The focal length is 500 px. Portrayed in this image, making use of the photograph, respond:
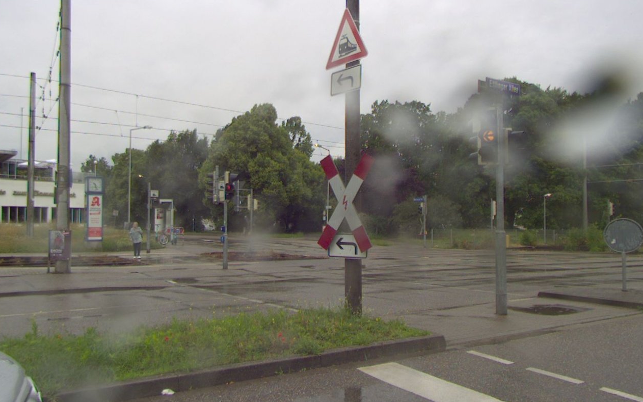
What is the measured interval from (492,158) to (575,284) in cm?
410

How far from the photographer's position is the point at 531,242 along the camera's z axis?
41.9 metres

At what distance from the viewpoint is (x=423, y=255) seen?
6.61m

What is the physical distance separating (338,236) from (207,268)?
10.1 metres

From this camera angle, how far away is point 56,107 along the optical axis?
14.6m

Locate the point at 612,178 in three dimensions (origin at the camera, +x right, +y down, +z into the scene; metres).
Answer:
(31.53, -2.39, 58.25)

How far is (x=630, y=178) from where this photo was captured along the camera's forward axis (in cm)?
6171

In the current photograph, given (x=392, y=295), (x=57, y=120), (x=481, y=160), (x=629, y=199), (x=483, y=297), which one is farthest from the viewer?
(x=629, y=199)

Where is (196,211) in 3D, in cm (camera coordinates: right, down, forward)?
(-1943, 163, 7611)

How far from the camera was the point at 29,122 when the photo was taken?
2587 cm

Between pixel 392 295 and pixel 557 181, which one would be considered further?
pixel 557 181

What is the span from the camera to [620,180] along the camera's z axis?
61.8 m

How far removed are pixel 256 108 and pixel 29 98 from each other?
3974 cm

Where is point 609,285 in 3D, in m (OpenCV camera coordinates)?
(5.77, 1.65, 10.72)

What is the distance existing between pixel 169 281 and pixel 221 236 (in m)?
4.38

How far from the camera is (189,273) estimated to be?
15126 millimetres

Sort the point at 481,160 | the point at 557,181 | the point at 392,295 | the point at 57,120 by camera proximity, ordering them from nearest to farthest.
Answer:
1. the point at 392,295
2. the point at 481,160
3. the point at 57,120
4. the point at 557,181

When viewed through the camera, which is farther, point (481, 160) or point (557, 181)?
point (557, 181)

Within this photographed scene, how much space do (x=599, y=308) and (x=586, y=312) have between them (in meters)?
0.42

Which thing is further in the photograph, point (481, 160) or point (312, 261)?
point (481, 160)

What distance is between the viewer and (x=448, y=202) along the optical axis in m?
54.0

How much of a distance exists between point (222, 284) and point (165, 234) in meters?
15.5

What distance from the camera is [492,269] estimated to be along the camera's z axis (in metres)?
8.34
